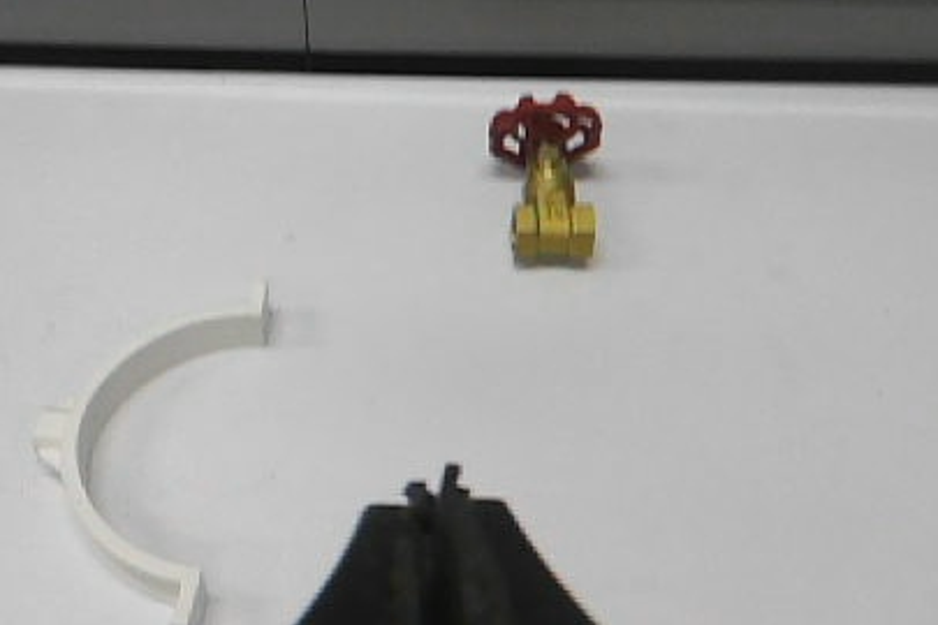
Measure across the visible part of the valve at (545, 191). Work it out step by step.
Real span ≈ 7.0 cm
Edge pixels: (545, 103), (545, 260)
Apparent span = 260 − 103 = 157 px
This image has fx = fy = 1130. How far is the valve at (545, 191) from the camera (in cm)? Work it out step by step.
Distance from the camera = focal length × real span / apparent span = 1130 × 7.0 / 157 = 50.4 cm
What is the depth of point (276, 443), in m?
0.431
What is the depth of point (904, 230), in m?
0.514
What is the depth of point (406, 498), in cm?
41.5
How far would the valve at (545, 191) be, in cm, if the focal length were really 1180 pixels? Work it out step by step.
Distance from the camera = focal length × real span / apparent span = 1180 × 7.0 / 157 = 52.6 cm
